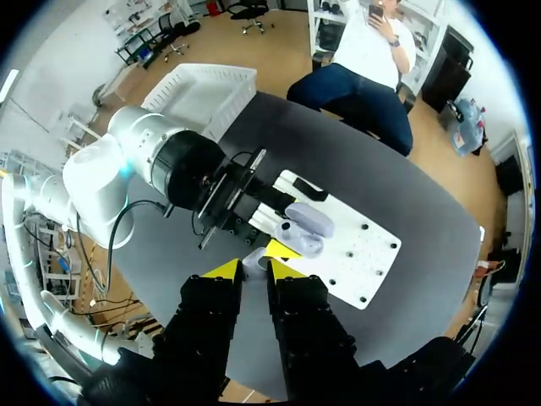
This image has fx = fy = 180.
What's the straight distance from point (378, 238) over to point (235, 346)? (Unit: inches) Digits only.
15.0
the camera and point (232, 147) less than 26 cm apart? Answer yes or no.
No.
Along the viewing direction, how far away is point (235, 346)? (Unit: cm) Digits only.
29.1
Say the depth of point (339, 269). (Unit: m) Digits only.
0.293
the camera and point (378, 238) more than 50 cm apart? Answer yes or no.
No.
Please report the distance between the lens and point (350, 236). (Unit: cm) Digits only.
30.4
